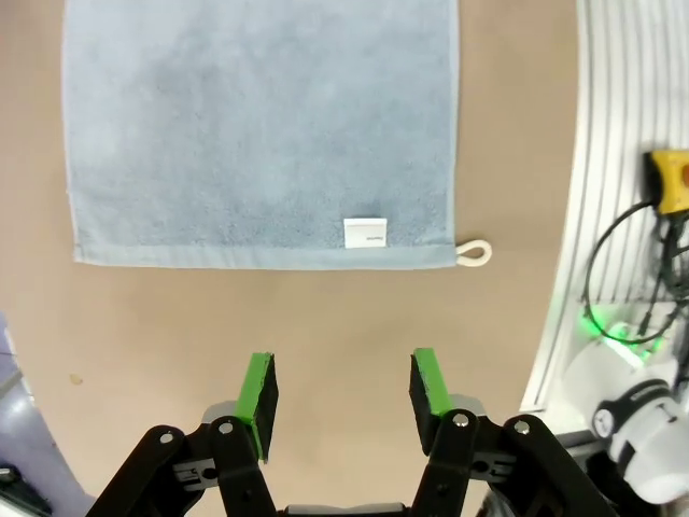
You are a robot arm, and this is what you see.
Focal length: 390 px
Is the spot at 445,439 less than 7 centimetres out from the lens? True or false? False
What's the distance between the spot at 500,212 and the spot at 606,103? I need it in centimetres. About 27.7 centimetres
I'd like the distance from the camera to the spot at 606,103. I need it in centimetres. About 38.3 centimetres
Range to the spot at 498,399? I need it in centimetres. About 35.6 centimetres
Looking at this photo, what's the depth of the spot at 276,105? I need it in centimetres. About 26.9 centimetres
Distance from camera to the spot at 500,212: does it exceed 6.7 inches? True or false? True
